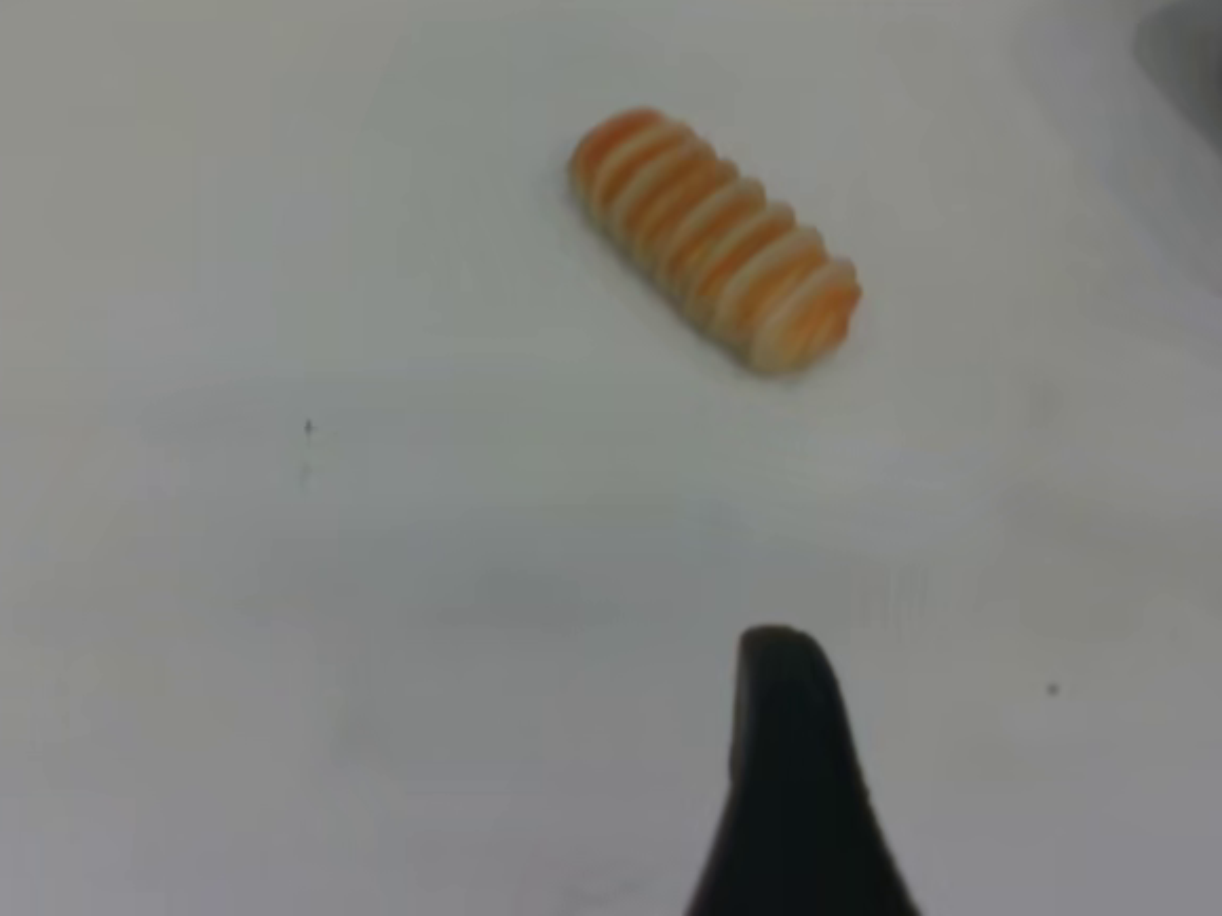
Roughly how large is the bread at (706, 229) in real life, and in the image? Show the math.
Physical size ≈ 14.3 cm
Edges: (602, 125), (829, 352)
Size in the image = √((829 − 602)² + (352 − 125)²) = 321 px
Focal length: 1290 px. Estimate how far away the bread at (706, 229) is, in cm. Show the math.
Distance from the camera = focal length × physical size ÷ size in the image = 1290 × 14.3 ÷ 321 = 57.5 cm
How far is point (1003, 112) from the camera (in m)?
0.621
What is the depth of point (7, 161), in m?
0.592
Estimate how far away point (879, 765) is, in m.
0.455
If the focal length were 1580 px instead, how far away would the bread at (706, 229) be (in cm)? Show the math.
Distance from the camera = focal length × physical size ÷ size in the image = 1580 × 14.3 ÷ 321 = 70.4 cm
